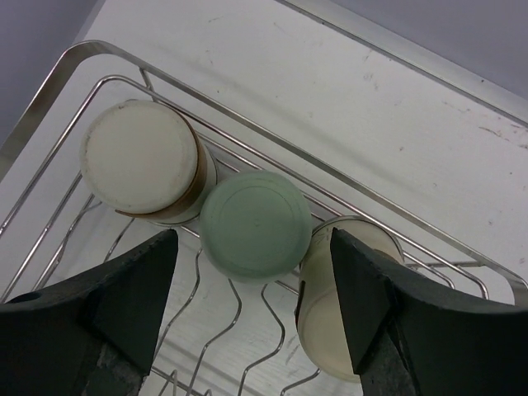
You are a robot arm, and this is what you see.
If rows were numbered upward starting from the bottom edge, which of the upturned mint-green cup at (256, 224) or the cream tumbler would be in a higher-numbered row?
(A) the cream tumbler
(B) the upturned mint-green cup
B
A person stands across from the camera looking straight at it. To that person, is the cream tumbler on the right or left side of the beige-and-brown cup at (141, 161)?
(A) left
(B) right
A
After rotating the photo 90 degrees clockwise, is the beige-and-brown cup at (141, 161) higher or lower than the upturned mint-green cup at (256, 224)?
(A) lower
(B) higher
B
